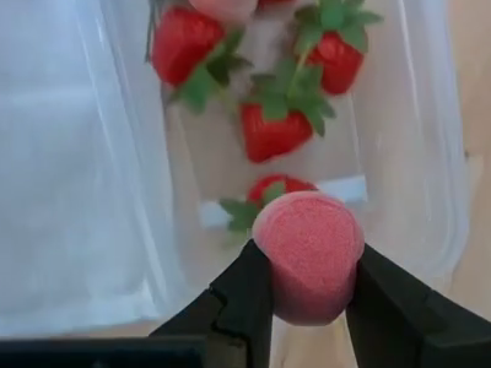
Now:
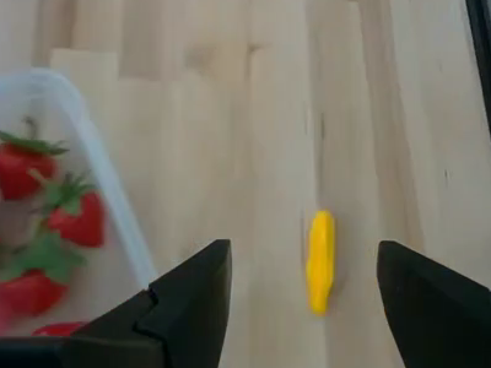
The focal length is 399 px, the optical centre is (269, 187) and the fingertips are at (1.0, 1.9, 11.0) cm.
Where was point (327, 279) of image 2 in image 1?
out of view
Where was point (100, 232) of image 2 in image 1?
[352, 80]
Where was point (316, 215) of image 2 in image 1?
out of view
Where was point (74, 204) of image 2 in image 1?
[353, 35]
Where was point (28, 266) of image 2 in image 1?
[291, 107]
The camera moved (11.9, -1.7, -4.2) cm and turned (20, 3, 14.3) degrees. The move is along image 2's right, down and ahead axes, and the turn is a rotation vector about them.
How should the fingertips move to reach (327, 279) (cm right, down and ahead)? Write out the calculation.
Same point in image 1: out of view, so can't triangulate
Estimated depth ≈ 24.6 cm
Right of the camera = (x - centre x) · depth / focal length = (327 - 269) · 24.6 / 399 = 3.6 cm
Down from the camera = (y - centre y) · depth / focal length = (279 - 187) · 24.6 / 399 = 5.7 cm
Offset = (right, down, depth) - fingertips = (3.6, 5.7, 24.6) - (1.0, 1.9, 11.0) = (2.6, 3.8, 13.6) cm
Between the fingers? no
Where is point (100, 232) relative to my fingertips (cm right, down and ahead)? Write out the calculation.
Same point in image 1: (352, 80)
Lens distortion: small
Corrected for the turn = (352, 80) rotated by (-20, -3, -14.3) degrees = (317, 207)
Disparity in x = 317 - 100 = 217 px
Pixels from centre = 317 - 269 = 48 px
Depth = (focal length · move right - pixels from centre · move ahead) / disparity = (399 · 11.9 - 48 · (-4.2)) / 217 = (4748.1 - (-201.6)) / 217 = 4949.7 / 217 = 22.8 cm
Right of the camera = (x - centre x) · depth / focal length = (100 - 269) · 22.8 / 399 = -9.7 cm
Down from the camera = (y - centre y) · depth / focal length = (232 - 187) · 22.8 / 399 = 2.6 cm
Offset = (right, down, depth) - fingertips = (-9.7, 2.6, 22.8) - (1.0, 1.9, 11.0) = (-10.7, 0.7, 11.8) cm
Between the fingers? no
